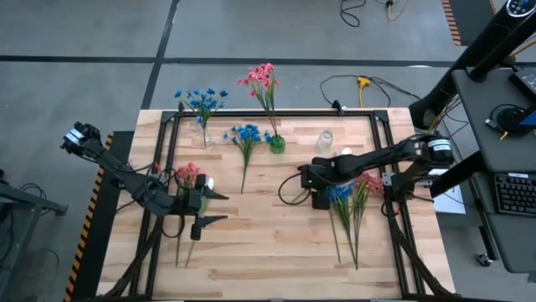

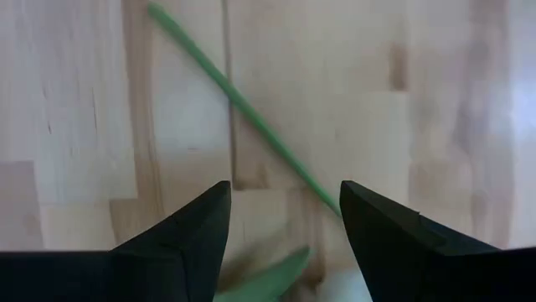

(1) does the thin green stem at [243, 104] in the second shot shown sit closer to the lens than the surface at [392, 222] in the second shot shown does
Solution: no
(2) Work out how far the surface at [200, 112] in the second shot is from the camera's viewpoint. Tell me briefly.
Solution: Estimated at 0.125 m.
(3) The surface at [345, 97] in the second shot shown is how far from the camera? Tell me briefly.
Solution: Depth: 0.131 m.
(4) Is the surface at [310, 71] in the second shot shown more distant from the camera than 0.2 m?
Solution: no
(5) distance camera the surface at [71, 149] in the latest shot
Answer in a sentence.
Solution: That's 0.121 m.
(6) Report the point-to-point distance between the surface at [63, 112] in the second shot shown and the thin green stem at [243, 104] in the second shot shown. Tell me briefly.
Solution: Roughly 0.080 m.
